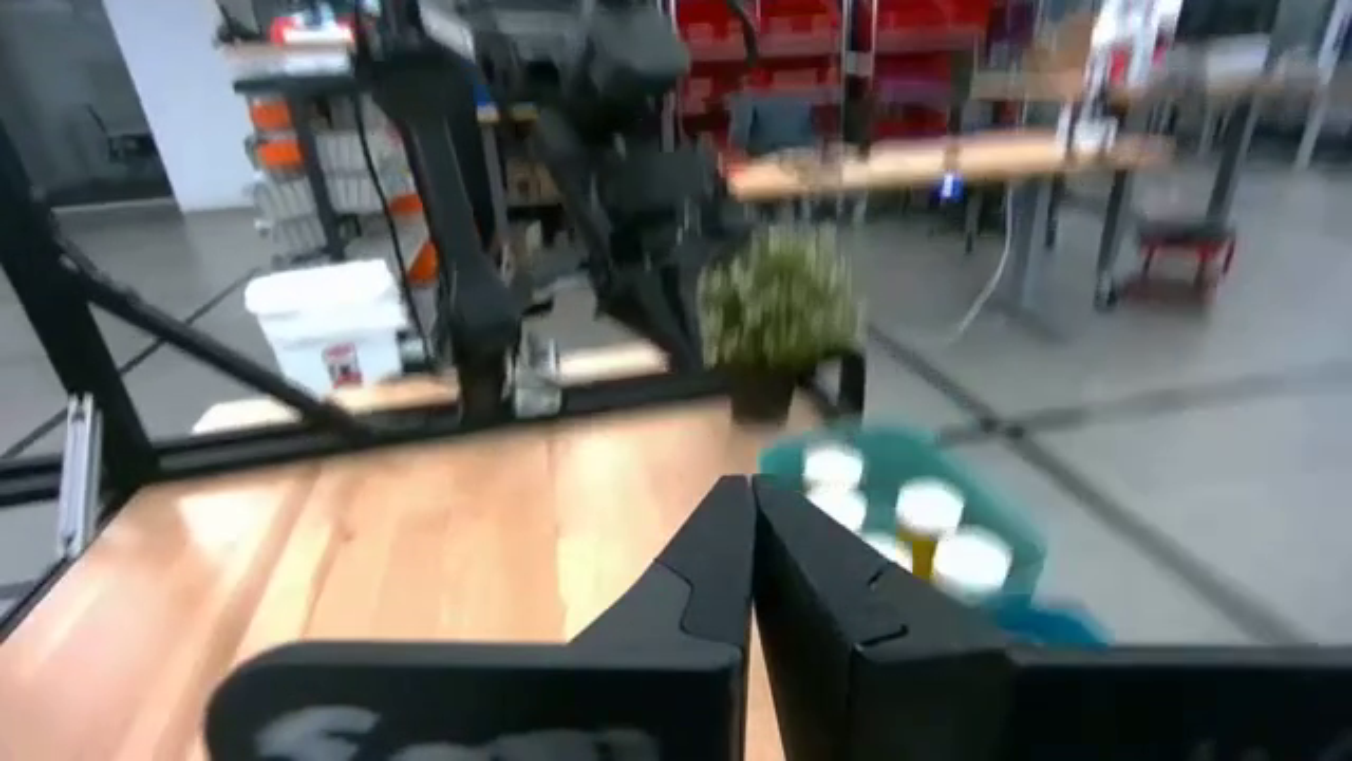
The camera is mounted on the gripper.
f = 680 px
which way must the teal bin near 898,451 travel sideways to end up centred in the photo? Left.
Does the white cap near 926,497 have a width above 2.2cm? Yes.
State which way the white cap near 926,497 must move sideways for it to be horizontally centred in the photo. Left.
